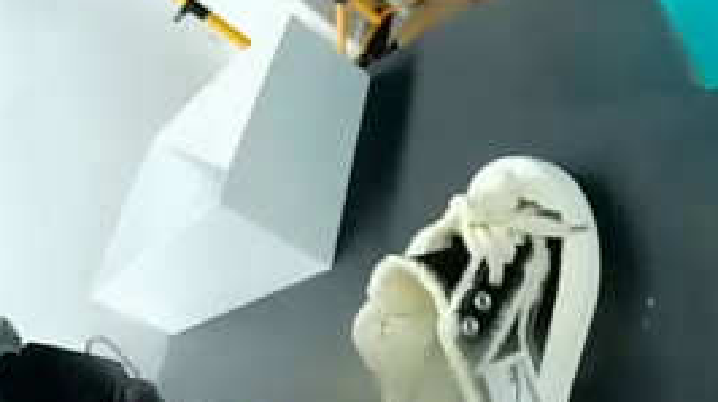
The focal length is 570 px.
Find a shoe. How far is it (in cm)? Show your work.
Pixel: (473, 319)
Edge pixels: (358, 317), (572, 373)
Size in the image = sqrt((572 - 358)^2 + (373 - 317)^2) = 221 px
Actual size ≈ 13.1 cm
Distance = focal length * actual size / size in the image = 570 * 13.1 / 221 = 33.8 cm
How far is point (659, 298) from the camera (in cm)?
32.4
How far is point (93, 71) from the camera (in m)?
1.57
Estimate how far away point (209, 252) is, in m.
0.55
